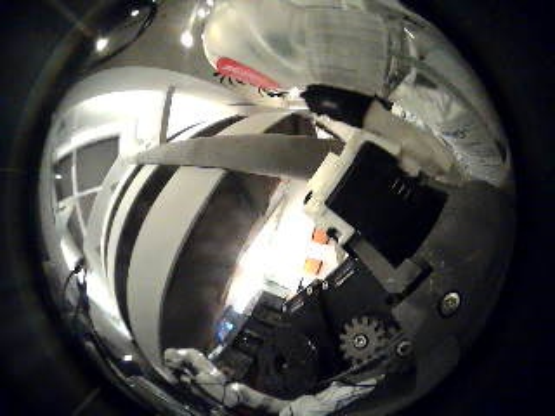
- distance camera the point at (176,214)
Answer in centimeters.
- About 177.8 centimeters
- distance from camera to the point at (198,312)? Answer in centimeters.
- About 196.9 centimeters
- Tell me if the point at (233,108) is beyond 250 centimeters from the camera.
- Yes
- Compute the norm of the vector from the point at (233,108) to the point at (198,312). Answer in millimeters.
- About 7443 millimeters
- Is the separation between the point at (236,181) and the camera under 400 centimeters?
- Yes
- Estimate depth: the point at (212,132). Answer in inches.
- About 162.6 inches
